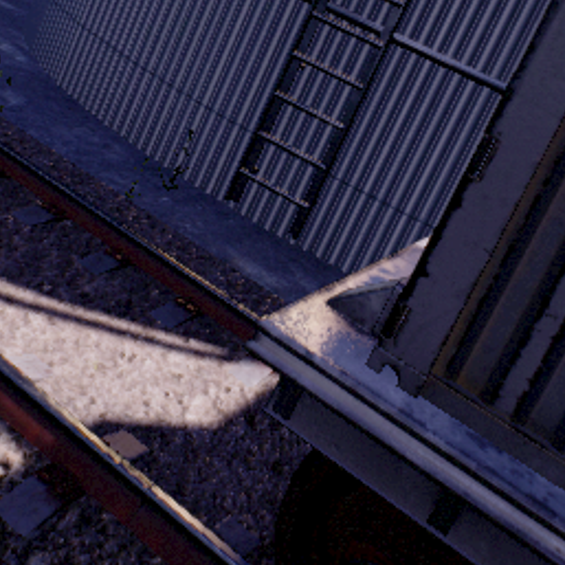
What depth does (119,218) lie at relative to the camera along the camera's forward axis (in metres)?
6.84

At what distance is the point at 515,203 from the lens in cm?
241

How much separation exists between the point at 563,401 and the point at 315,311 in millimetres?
1026

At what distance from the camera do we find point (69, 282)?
5.47 meters

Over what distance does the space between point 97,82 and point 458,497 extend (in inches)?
350

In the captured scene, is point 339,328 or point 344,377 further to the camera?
point 339,328

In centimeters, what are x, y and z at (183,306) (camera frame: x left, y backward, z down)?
(76, -575, 13)

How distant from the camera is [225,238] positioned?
7981 mm

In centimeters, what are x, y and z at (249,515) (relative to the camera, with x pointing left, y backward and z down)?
(16, -416, 120)

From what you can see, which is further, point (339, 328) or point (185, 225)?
point (185, 225)

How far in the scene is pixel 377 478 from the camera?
2.81 meters

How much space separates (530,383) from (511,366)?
9 centimetres

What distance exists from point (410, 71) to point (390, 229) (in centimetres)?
189

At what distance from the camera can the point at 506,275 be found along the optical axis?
2543 millimetres

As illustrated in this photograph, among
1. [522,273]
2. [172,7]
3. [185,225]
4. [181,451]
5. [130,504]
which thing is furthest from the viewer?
[172,7]

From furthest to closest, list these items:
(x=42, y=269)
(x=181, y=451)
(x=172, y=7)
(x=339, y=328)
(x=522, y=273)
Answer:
(x=172, y=7)
(x=42, y=269)
(x=181, y=451)
(x=339, y=328)
(x=522, y=273)

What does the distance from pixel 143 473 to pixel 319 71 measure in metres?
5.46

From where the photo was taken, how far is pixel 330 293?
3.27m

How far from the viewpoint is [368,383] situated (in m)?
2.66

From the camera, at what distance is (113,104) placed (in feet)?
31.9

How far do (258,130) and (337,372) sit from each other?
593 centimetres

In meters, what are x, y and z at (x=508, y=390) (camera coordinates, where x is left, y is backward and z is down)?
(-0.82, -2.60, 0.36)
